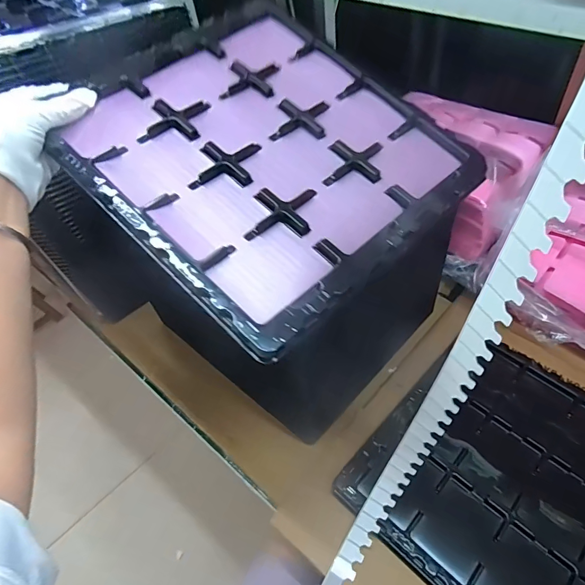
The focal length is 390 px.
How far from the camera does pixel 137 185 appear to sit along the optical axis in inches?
15.77

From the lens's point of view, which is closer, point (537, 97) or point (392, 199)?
point (392, 199)

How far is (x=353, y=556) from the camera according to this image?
0.426m

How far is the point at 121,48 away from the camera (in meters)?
0.577

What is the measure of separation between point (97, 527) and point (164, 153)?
118.0 cm

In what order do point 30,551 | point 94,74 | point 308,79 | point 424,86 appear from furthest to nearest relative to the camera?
point 424,86
point 94,74
point 308,79
point 30,551

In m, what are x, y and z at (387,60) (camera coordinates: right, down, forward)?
(0.215, -0.502, 0.886)

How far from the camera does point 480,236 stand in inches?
22.38

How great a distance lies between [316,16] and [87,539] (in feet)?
4.709

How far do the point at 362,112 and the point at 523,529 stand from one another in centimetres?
52.2

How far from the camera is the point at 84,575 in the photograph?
106.2cm

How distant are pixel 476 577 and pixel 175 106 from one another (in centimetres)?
60.8

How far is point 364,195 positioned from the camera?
40.7 cm

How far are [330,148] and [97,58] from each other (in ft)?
1.147

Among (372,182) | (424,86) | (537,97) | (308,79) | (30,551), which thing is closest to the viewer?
(30,551)

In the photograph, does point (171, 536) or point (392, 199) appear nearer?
point (392, 199)

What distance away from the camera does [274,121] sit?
0.453 m

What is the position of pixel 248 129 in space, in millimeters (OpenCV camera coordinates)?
(-43, -171, 442)

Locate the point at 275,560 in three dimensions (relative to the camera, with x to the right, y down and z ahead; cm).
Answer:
(-2.2, 37.6, 51.7)

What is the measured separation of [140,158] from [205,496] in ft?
3.525

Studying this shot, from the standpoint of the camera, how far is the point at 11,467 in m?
0.313

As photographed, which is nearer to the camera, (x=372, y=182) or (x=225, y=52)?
(x=372, y=182)

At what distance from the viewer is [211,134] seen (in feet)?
1.428
